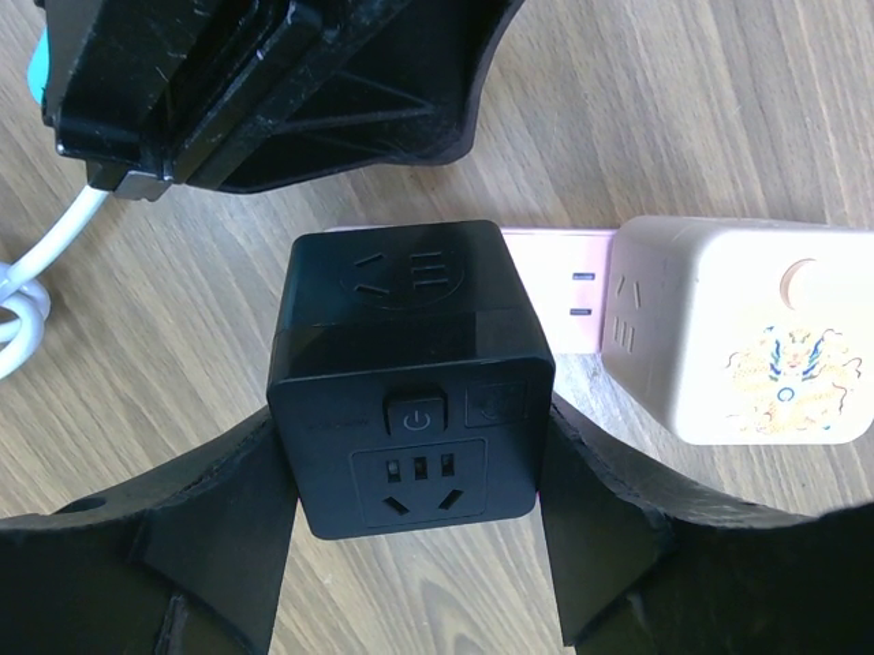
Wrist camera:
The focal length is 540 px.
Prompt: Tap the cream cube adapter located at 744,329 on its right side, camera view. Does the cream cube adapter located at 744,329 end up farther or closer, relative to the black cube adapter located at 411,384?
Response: closer

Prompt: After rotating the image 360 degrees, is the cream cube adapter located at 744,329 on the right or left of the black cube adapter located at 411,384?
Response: right

